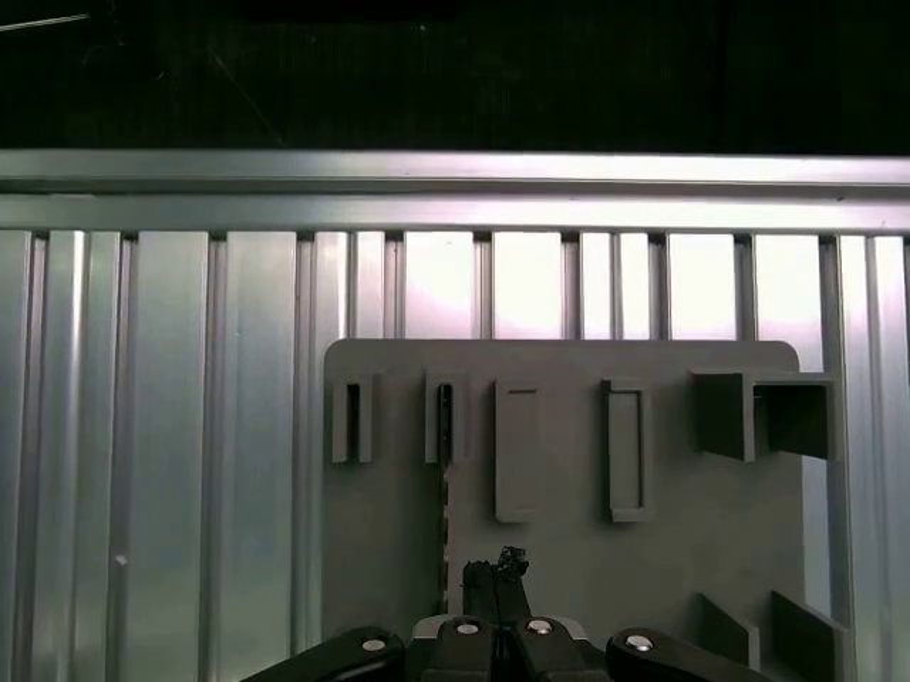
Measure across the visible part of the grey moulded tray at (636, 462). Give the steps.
Actual size ≈ 20.6 cm
Edges: (324, 505), (800, 511)
Apparent size = √((800 − 324)² + (511 − 505)²) = 476 px
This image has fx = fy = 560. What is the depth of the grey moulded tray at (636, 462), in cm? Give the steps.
Depth = focal length × actual size / apparent size = 560 × 20.6 / 476 = 24.2 cm
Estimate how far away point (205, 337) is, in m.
0.247
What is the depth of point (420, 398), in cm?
24.1
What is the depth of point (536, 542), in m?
0.239
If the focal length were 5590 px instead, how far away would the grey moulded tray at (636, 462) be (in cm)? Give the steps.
Depth = focal length × actual size / apparent size = 5590 × 20.6 / 476 = 241.9 cm
